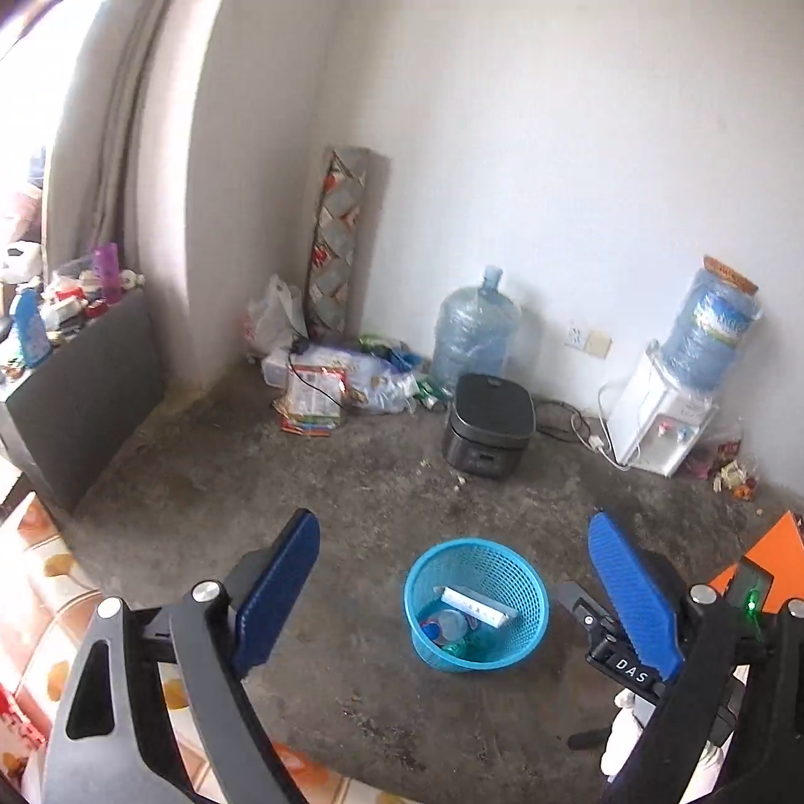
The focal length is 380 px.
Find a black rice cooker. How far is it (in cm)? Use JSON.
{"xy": [489, 426], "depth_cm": 98.2}
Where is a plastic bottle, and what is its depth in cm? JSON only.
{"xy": [446, 625], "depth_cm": 60.1}
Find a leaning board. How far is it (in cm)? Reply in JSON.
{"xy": [339, 242], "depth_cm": 116.5}
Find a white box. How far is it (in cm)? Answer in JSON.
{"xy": [478, 607], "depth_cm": 64.2}
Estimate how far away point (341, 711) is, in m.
0.539
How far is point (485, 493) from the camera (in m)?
1.066
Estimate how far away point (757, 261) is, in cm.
98.5
